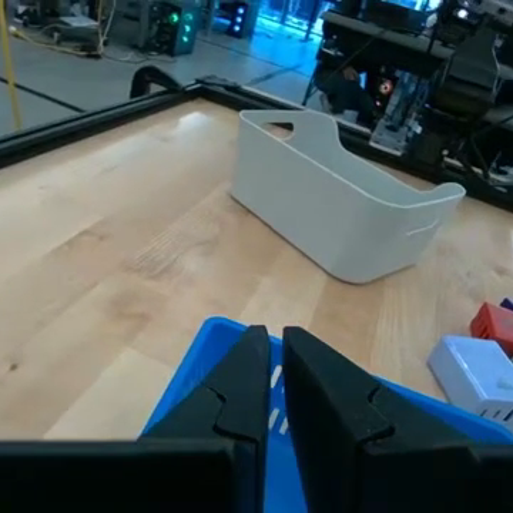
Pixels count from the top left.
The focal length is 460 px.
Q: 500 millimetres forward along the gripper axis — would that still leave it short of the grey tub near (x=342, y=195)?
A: No.
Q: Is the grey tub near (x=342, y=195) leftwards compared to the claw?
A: No.
